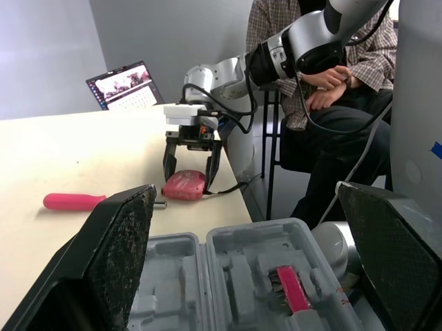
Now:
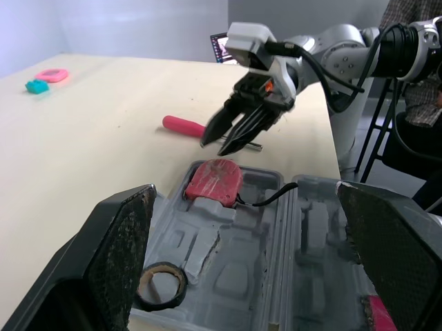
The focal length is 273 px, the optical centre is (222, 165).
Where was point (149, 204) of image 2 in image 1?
on the gripper
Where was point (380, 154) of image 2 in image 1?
[278, 159]
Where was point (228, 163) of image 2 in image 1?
hidden
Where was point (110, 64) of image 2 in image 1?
out of view
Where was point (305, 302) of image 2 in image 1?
out of view
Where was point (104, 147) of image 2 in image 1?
out of view
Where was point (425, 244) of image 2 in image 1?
on the gripper
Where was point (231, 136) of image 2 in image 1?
hidden
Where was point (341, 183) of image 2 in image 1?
on the gripper
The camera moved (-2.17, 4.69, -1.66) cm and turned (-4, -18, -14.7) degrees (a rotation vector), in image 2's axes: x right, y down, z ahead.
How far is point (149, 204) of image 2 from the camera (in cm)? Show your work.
Match in image 1: it moves with the camera, so can't triangulate
Depth ≈ 9.6 cm
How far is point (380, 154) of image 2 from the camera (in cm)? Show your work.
Match in image 1: (278, 159)
Lens distortion: small
With the camera's turn undone = (278, 159) rotated by (4, 18, 14.7) degrees = (379, 166)
Parallax in y = 166 − 154 = 12 px
Pixels from centre = 166 − 165 = 1 px
Depth = (focal length × move down − pixels from centre × move ahead) / parallax = (273 × 4.69 − 1 × (-1.66)) / 12 = (1280.37 − (-1.66)) / 12 = 1282.03 / 12 = 106.8 cm
